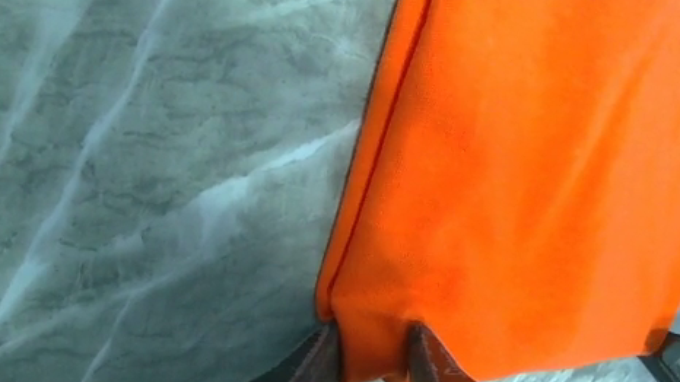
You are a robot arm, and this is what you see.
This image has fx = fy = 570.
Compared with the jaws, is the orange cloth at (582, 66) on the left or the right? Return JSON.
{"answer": "right"}
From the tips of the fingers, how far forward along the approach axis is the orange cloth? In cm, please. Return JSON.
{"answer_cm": 7.5}
